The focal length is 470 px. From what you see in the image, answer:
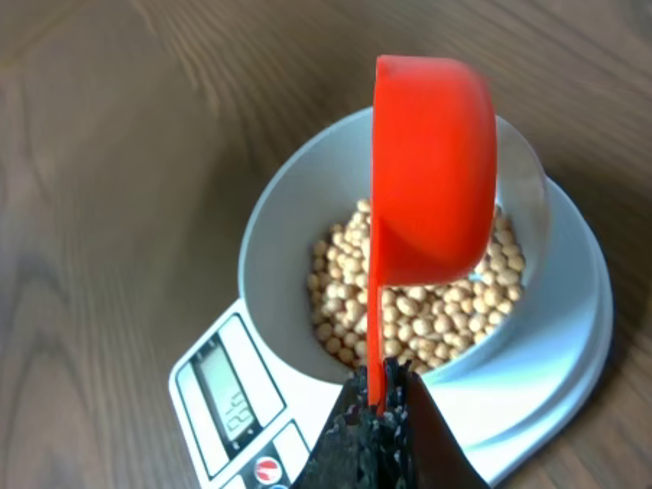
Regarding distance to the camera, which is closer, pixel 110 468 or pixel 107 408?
pixel 110 468

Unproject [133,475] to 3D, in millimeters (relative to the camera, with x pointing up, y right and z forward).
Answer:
(-132, -109, 277)

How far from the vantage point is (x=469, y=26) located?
32.5cm

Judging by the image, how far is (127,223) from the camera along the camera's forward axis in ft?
1.323

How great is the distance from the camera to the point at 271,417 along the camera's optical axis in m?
0.228

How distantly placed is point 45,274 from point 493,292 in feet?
1.294

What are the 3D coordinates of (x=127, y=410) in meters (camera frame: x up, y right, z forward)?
(-0.103, -0.122, 0.303)

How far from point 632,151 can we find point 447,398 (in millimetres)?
160

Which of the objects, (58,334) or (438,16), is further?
(58,334)

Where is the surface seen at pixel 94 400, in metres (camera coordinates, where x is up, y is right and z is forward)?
(-0.102, -0.151, 0.322)

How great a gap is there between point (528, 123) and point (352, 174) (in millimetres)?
120

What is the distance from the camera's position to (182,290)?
333 millimetres

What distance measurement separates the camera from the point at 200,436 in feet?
0.818

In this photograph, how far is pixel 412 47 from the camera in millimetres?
343

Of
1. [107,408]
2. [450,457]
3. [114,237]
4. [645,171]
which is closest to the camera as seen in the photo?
[450,457]

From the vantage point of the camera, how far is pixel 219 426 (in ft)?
0.804

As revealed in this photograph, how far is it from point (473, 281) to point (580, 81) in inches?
6.22

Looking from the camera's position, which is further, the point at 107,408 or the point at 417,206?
the point at 107,408

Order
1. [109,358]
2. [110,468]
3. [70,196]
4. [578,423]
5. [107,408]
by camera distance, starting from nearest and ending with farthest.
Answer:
[578,423]
[110,468]
[107,408]
[109,358]
[70,196]

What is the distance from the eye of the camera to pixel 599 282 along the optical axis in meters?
0.170

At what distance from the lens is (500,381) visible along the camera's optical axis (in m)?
0.168

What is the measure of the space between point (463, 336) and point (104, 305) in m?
0.289

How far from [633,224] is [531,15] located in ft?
0.569
